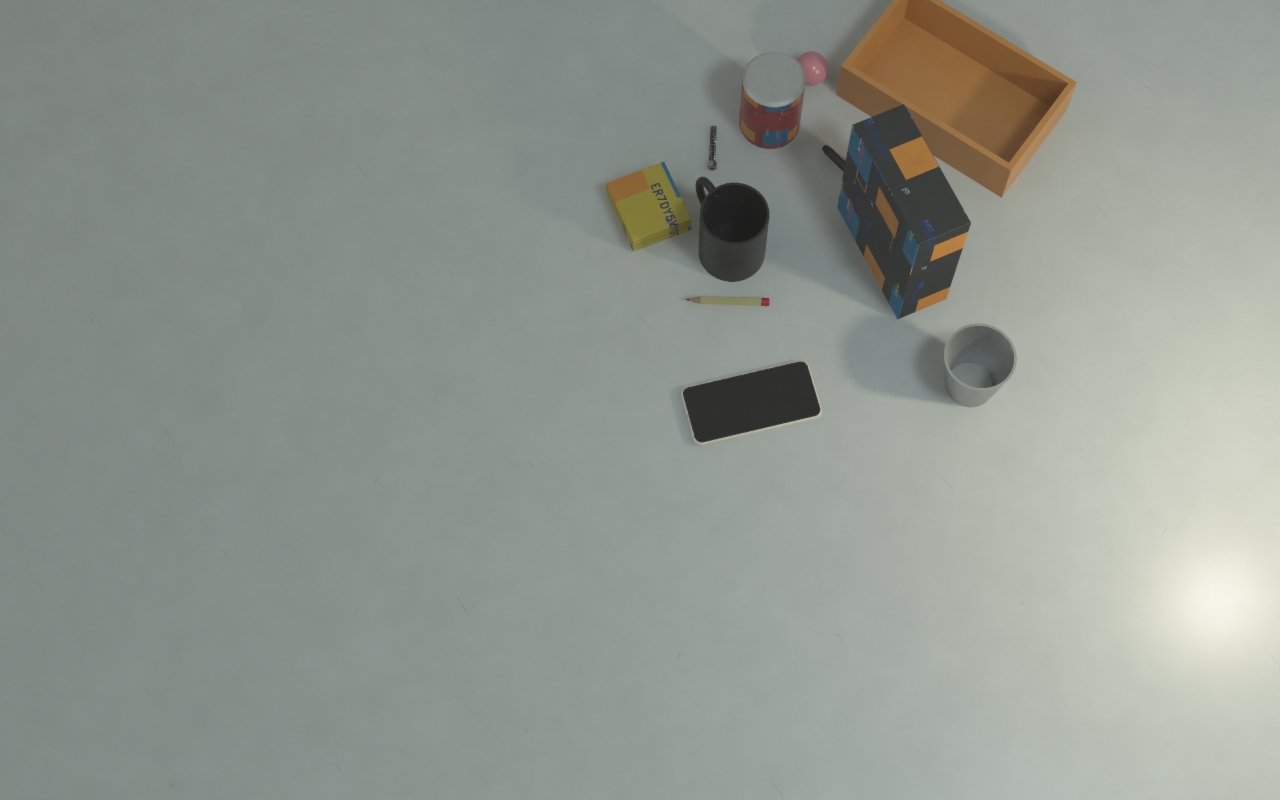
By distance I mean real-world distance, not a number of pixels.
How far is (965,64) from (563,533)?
772mm

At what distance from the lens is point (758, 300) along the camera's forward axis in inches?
91.05

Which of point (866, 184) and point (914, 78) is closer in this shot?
point (866, 184)

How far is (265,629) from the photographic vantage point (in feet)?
7.17

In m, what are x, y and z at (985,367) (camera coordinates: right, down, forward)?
(0.399, -0.037, 2.282)

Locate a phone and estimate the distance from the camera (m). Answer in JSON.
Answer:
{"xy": [751, 403], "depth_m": 2.267}

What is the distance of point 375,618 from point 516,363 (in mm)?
339

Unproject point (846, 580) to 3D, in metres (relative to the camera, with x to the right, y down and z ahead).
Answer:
(0.230, 0.201, 2.198)

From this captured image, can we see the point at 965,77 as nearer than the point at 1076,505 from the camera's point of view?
No

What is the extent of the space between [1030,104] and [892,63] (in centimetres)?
17.5

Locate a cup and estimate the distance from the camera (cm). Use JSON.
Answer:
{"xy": [977, 363], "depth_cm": 228.5}

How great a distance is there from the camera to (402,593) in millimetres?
2198

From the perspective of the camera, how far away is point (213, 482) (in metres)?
2.25

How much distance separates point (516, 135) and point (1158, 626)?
948 millimetres

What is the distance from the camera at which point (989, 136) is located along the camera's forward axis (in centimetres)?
239.5

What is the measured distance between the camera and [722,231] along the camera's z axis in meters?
2.35

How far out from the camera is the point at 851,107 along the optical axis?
2415 mm

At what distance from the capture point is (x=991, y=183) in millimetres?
2356
